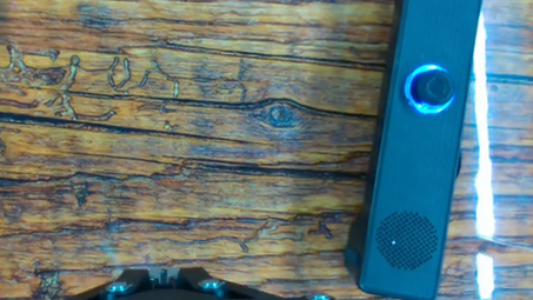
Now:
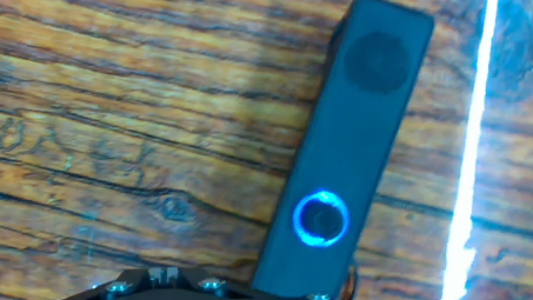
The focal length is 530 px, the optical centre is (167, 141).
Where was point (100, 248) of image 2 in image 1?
[219, 164]
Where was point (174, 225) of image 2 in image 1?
[283, 131]
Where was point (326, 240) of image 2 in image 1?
[441, 105]
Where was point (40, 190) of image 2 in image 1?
[155, 118]
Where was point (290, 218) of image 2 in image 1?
[401, 92]
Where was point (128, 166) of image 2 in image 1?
[231, 84]
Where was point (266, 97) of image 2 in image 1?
out of view
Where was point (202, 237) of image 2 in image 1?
[311, 138]
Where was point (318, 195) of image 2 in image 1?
[423, 68]
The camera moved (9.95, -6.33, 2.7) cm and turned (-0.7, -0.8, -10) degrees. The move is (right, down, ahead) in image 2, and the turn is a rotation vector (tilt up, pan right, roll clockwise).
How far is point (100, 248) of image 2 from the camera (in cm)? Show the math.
Match in image 1: (219, 164)
Lens distortion: small
Corrected for the turn = (219, 164) rotated by (0.7, 0.8, 10) degrees = (222, 167)
Shift in x = 222 - 100 = 122 px
Pixels from centre = 222 - 167 = 55 px
Depth = (focal length * move right - pixels from centre * move ahead) / shift = (530 * 9.95 - 55 * 2.7) / 122 = (5273.5 - 148.5) / 122 = 5125 / 122 = 42.0 cm
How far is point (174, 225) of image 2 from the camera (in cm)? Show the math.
Match in image 1: (283, 131)
Lens distortion: small
Corrected for the turn = (283, 131) rotated by (0.7, 0.8, 10) degrees = (291, 146)
Shift in x = 291 - 174 = 117 px
Pixels from centre = 291 - 167 = 124 px
Depth = (focal length * move right - pixels from centre * move ahead) / shift = (530 * 9.95 - 124 * 2.7) / 117 = (5273.5 - 334.8) / 117 = 4938.7 / 117 = 42.2 cm
